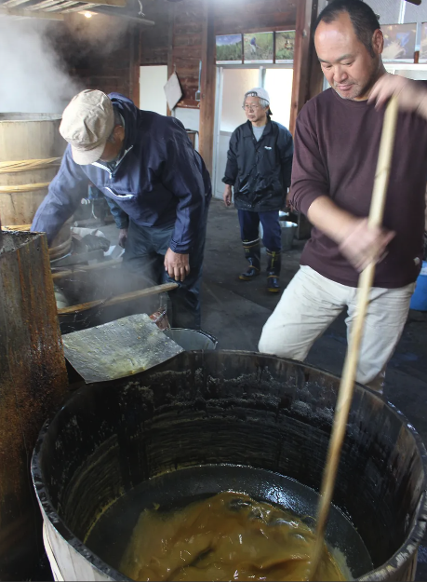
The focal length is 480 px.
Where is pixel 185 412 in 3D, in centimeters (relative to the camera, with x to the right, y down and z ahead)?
(-13, 59, 229)

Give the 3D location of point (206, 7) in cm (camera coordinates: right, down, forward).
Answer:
(-12, -531, 897)

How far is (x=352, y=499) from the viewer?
216 cm

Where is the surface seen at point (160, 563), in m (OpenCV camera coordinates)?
(-0.21, 1.09, 1.91)

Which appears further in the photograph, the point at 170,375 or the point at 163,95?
the point at 163,95

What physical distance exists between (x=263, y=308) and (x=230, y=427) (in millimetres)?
2750

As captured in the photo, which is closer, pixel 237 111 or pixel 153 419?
pixel 153 419

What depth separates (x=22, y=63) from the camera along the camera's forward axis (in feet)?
22.1

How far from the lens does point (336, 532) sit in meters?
2.13

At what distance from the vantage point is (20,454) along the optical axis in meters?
1.71

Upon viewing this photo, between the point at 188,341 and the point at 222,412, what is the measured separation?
74 centimetres

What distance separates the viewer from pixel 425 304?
16.3ft

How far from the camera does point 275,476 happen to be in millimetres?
2389

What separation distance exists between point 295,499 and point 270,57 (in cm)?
762

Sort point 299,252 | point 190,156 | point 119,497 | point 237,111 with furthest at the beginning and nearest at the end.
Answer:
point 237,111 → point 299,252 → point 190,156 → point 119,497

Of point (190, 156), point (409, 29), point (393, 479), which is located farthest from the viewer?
point (409, 29)

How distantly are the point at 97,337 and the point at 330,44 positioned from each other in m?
1.59

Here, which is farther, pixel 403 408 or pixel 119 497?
pixel 403 408

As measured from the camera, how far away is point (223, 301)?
17.0 ft

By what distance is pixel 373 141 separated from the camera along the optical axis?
2.07m

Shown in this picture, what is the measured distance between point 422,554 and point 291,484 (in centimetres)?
71

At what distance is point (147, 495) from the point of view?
7.48 feet

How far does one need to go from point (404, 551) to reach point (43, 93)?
8.11 m
